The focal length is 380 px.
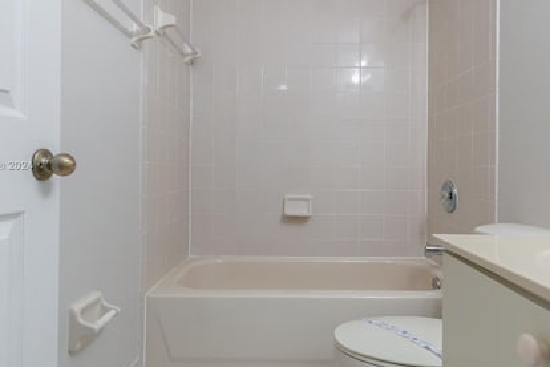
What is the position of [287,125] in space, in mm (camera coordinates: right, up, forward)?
(79, 352, 2266)

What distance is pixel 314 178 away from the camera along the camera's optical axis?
2273mm

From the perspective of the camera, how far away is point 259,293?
1.66m

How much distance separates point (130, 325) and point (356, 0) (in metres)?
2.08

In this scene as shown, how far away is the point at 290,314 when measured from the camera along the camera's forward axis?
163 cm

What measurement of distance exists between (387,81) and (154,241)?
62.0 inches

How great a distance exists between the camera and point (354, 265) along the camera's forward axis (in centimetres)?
223

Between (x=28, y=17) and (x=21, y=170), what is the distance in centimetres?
26

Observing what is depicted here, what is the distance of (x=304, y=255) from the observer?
228 cm

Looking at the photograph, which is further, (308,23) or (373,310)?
(308,23)

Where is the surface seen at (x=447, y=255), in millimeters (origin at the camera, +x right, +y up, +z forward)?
(313, -131, 682)

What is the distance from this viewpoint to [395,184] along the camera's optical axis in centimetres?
224

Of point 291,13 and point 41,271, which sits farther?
point 291,13

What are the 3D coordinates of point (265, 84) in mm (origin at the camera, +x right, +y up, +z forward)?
(-58, 601, 2261)

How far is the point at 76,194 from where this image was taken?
1098 mm

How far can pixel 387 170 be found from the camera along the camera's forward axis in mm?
2243

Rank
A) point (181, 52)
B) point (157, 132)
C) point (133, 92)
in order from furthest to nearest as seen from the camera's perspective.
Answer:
point (181, 52)
point (157, 132)
point (133, 92)

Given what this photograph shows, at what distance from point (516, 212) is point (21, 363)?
4.90 ft

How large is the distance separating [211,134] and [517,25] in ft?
5.29

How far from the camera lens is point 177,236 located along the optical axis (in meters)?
2.08

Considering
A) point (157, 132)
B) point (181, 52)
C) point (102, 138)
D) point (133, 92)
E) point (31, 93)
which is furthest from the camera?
point (181, 52)

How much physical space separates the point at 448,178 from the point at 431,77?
2.11 ft

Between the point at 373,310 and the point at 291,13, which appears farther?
the point at 291,13
